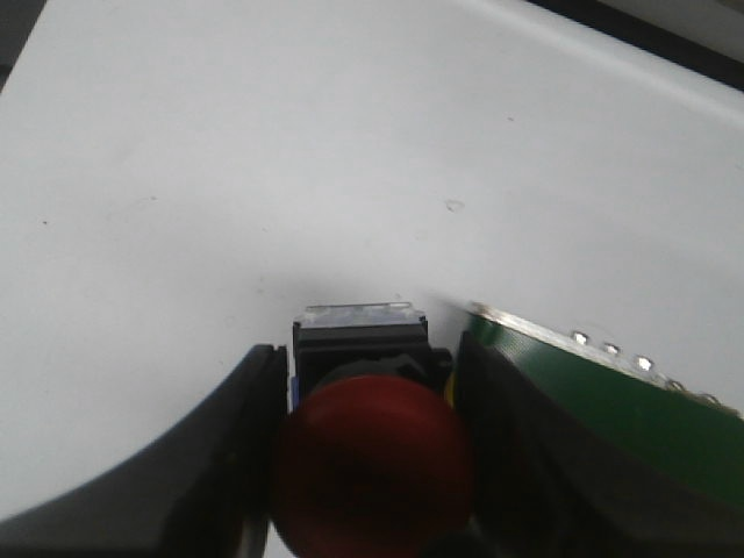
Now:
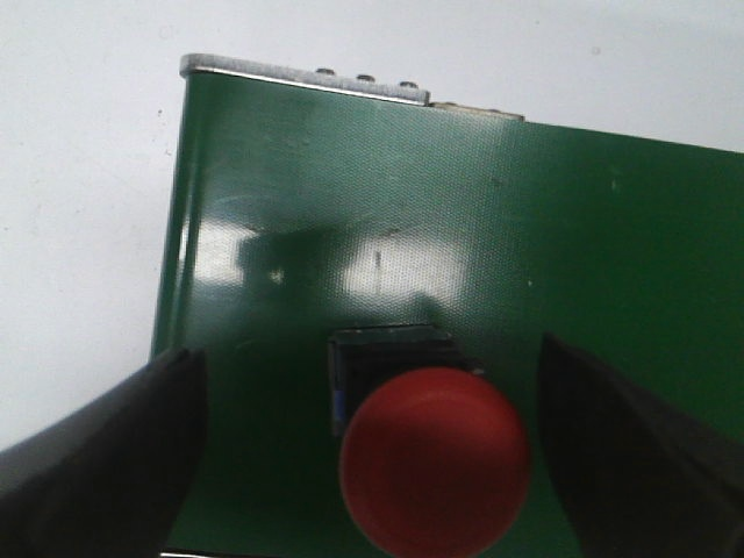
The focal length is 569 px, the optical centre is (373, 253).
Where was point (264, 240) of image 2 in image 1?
hidden
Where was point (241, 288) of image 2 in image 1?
hidden
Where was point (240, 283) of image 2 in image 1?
hidden
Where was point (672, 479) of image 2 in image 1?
on the gripper
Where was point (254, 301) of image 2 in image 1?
hidden
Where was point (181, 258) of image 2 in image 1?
hidden
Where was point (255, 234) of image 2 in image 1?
hidden
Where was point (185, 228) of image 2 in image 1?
hidden
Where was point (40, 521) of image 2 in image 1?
on the gripper
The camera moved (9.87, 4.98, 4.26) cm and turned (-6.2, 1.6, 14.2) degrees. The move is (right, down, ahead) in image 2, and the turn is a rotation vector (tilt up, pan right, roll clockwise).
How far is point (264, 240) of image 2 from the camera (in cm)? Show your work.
Same point in image 1: hidden, so can't triangulate
Estimated depth ~ 18.3 cm
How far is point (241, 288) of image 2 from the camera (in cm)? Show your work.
Same point in image 1: hidden, so can't triangulate
Estimated depth ~ 18.2 cm
